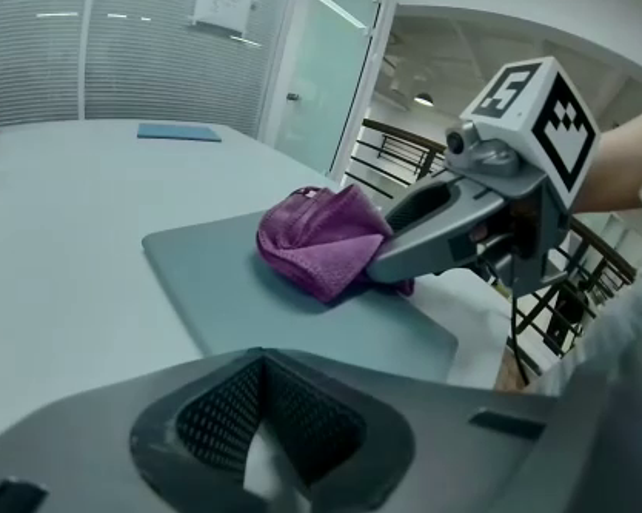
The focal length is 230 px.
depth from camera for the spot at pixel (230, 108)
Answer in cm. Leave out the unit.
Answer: 114.0
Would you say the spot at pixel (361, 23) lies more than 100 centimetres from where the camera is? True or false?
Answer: True.
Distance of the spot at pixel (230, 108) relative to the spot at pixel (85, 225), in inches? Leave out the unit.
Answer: 53.4
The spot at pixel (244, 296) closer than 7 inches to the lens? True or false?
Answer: True.
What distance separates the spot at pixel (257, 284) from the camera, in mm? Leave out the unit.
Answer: 157
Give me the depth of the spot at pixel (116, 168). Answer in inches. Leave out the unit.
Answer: 9.2
